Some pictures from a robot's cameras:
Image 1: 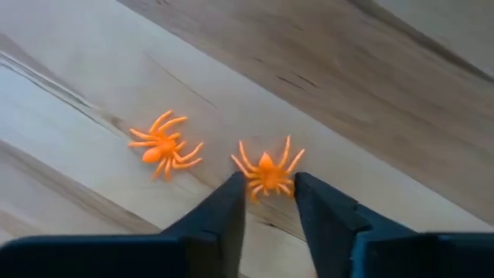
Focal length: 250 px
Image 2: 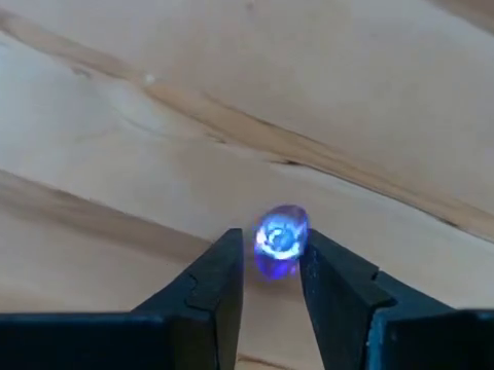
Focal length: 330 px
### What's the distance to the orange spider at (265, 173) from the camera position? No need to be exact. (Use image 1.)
Approx. 0.11 m.

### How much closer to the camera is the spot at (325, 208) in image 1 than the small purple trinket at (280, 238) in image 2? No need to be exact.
0.03 m.

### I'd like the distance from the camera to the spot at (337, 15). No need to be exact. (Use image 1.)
Approx. 0.09 m.

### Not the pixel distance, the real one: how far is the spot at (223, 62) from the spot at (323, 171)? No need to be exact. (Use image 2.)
Approx. 0.04 m.

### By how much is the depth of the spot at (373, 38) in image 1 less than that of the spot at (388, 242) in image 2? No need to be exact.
0.03 m.

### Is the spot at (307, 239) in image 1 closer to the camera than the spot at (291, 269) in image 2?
Yes.

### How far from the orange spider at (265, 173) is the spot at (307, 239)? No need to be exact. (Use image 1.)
Approx. 0.03 m.

